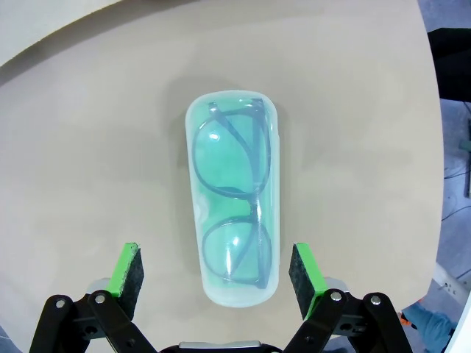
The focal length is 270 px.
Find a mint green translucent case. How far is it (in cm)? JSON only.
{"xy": [234, 198], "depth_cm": 17.7}
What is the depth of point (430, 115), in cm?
19.8
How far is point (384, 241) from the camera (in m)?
0.228
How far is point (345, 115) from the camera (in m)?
0.194
